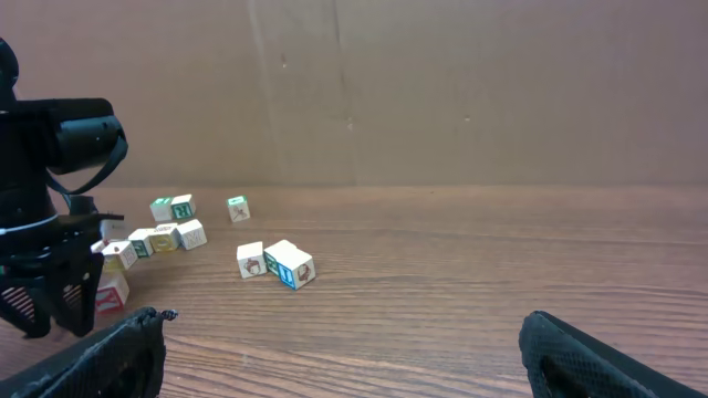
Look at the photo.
Between point [211, 122] and point [483, 322], the one more in the foreground is point [483, 322].
Comparing how far point [389, 342] and point [571, 111] are from the camera, the nearer is point [389, 342].
The picture puts point [556, 140] at a depth of 54 centimeters.
